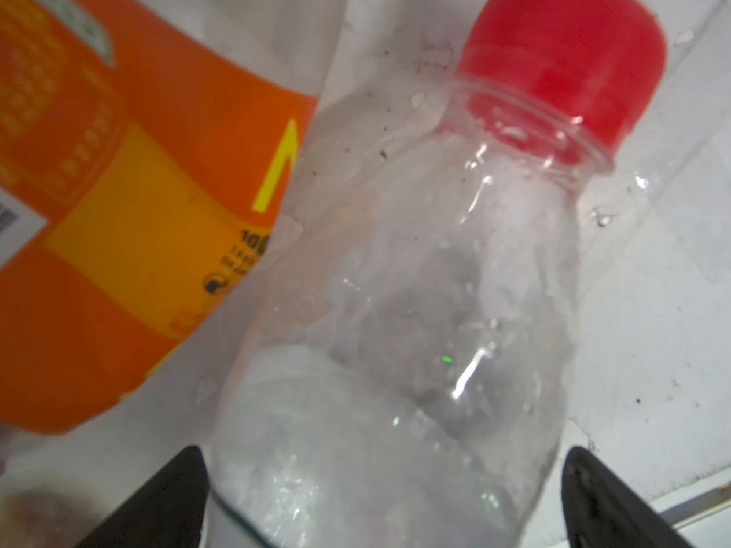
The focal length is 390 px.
depth of the orange-labelled bottle at pixel column 23, row 177: 6.9 cm.
the spot at column 10, row 44 z-depth: 6.4 cm.
depth reading for the spot at column 714, row 188: 9.3 cm.
the spot at column 333, row 168-the spot at column 660, row 487 closer to camera: The spot at column 333, row 168.
